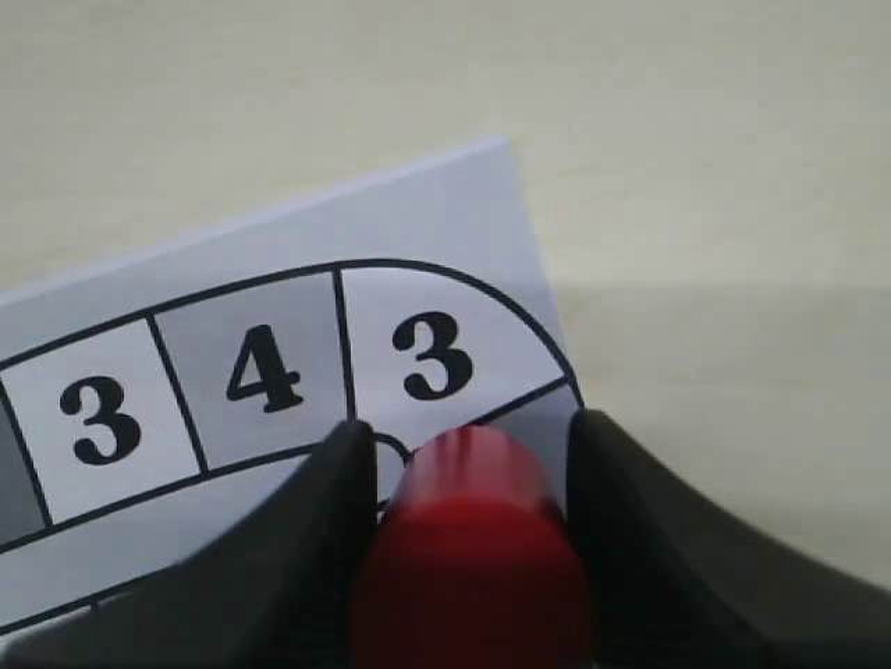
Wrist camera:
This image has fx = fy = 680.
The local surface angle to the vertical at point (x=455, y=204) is 89 degrees.
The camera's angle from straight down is 4 degrees.
